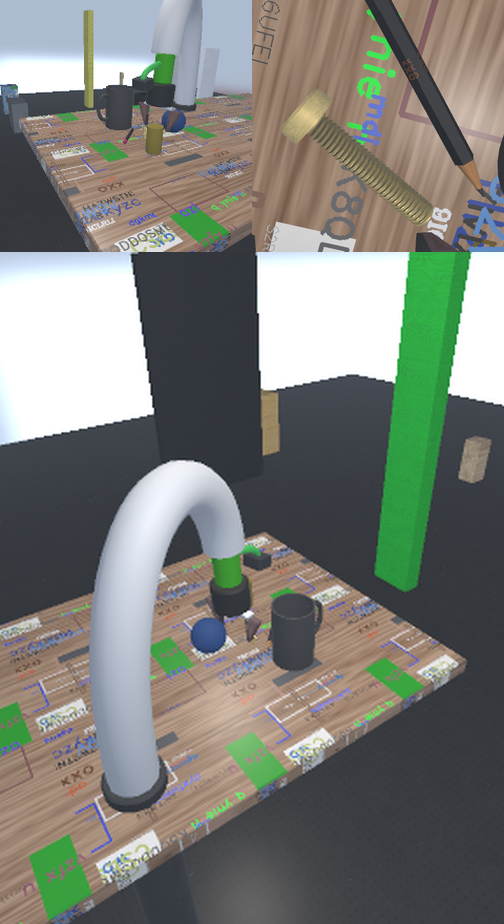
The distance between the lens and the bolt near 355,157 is 0.12 m.
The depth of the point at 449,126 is 0.13 m.
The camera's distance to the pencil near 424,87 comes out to 0.12 m.
